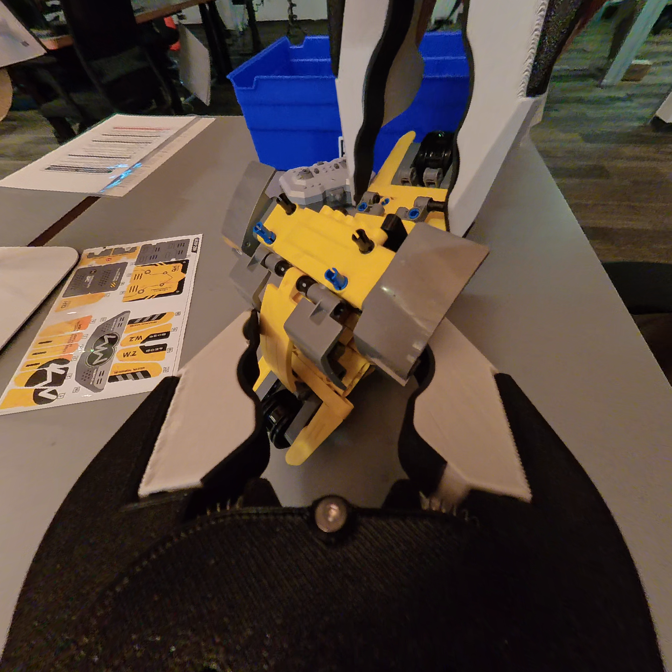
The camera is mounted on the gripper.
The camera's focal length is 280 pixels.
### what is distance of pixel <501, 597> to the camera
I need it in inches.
1.7 in

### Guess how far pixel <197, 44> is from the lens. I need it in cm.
223.0 cm

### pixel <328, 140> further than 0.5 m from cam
No

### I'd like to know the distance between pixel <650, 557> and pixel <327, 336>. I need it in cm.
19.8 cm

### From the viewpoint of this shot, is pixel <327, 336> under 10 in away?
Yes

